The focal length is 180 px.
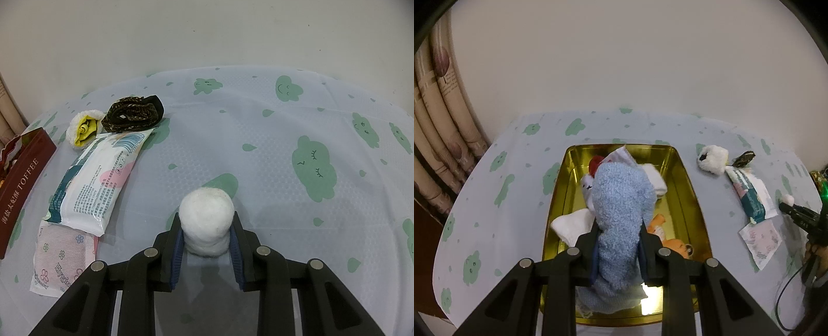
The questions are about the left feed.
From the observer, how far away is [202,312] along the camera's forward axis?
86 mm

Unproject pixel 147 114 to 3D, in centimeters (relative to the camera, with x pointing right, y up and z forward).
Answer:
(-7.0, 6.4, 19.9)

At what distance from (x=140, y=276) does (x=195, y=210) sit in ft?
0.156

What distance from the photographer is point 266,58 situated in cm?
27.0

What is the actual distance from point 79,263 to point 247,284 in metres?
0.128

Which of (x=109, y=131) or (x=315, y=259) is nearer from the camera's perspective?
(x=315, y=259)

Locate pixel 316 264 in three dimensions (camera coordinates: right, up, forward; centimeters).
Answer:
(5.1, -4.4, 6.3)

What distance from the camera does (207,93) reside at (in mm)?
249

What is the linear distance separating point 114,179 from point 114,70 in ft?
1.112

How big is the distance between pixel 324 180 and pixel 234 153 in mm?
88

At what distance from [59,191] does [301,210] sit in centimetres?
21.9

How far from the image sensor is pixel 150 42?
11.14 inches

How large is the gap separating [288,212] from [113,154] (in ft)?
0.521

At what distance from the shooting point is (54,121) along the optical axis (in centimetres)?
33.8

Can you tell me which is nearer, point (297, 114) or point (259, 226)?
point (259, 226)

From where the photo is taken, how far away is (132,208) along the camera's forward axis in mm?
143

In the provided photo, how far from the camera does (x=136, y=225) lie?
0.433ft

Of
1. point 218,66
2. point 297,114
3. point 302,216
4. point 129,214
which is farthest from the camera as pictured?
point 218,66

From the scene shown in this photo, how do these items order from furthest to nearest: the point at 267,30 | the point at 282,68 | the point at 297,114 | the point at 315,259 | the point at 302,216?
the point at 282,68 > the point at 267,30 > the point at 297,114 > the point at 302,216 > the point at 315,259

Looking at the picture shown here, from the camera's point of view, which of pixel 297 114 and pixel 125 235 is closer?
pixel 125 235

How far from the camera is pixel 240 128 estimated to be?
0.622 feet

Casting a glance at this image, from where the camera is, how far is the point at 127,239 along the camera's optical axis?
12.4 cm

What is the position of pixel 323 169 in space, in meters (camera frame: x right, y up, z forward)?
(0.107, -0.001, 0.141)
